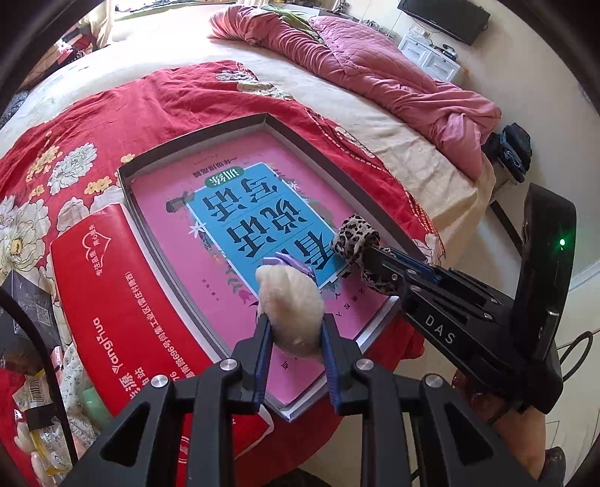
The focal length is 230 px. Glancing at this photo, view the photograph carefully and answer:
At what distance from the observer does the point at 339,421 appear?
0.191 metres

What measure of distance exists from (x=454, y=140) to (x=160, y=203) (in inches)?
26.26

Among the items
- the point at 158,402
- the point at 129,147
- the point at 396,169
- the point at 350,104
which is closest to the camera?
the point at 158,402

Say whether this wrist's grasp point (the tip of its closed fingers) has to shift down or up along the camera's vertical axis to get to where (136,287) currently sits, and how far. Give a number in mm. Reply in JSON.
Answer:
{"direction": "up", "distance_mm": 21}

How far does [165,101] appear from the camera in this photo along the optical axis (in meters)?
0.296

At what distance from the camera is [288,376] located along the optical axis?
0.175 meters

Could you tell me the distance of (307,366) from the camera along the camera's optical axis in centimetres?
18.3

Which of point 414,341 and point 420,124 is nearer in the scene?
point 414,341

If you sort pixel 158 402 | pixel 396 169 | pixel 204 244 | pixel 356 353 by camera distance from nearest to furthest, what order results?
pixel 158 402 < pixel 356 353 < pixel 204 244 < pixel 396 169

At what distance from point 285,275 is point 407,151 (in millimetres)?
456

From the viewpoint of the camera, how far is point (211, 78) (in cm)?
36.8

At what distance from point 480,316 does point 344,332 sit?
0.130m

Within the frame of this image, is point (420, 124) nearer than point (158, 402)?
No

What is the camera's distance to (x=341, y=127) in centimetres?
35.3

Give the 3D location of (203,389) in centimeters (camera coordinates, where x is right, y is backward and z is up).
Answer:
(-3.2, -6.4, -4.2)

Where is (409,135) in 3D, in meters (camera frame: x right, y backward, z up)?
(0.277, -0.460, 0.314)

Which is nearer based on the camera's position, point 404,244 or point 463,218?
point 404,244

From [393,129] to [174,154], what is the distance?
1.556 feet

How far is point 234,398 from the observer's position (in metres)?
0.066

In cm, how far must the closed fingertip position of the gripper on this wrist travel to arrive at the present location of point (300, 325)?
2.9

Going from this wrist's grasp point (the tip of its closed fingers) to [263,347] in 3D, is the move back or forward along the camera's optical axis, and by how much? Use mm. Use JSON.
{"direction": "back", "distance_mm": 38}

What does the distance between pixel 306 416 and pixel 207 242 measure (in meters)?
0.186

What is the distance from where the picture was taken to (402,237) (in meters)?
0.250

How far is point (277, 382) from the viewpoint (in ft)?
0.558

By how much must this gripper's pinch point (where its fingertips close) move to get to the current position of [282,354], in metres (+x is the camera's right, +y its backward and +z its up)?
(-0.013, -0.054, -0.044)

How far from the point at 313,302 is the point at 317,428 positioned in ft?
0.494

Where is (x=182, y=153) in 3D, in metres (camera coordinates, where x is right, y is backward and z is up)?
(-0.145, -0.239, 0.137)
